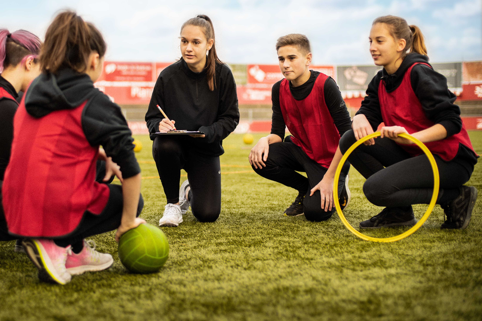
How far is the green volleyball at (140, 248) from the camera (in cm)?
202.7
